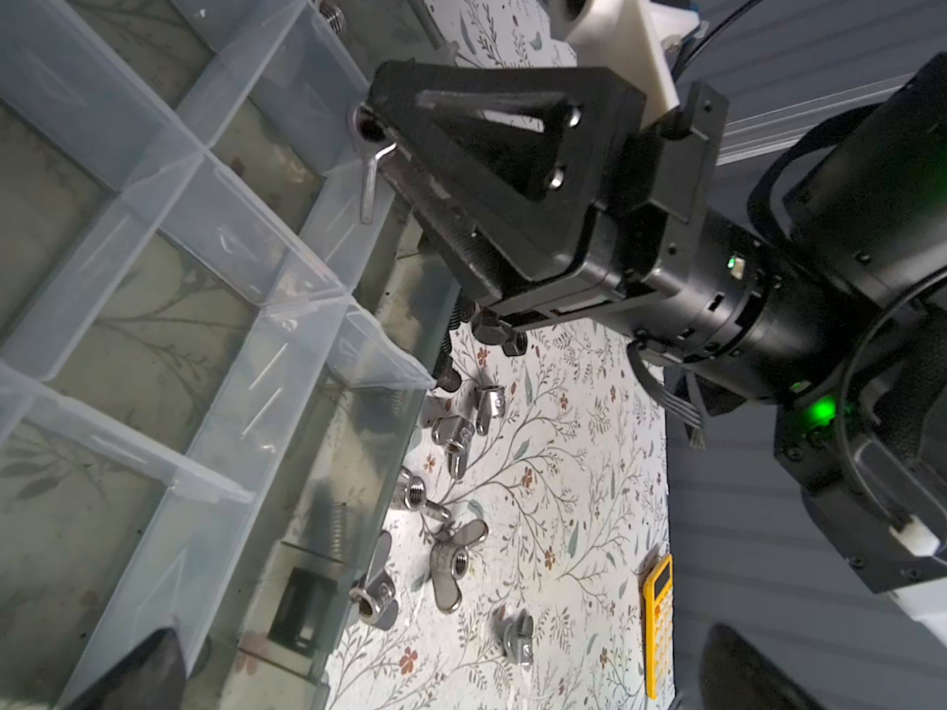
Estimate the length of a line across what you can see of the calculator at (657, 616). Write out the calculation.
Actual size ≈ 15.7 cm
Edges: (657, 563), (657, 698)
Apparent size = 698 − 563 = 135 px
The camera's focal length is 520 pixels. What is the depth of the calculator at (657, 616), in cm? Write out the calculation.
Depth = focal length × actual size / apparent size = 520 × 15.7 / 135 = 60.5 cm
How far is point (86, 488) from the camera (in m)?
0.171
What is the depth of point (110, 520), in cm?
17.6
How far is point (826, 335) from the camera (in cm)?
19.0
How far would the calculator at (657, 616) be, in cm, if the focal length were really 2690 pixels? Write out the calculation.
Depth = focal length × actual size / apparent size = 2690 × 15.7 / 135 = 312.8 cm
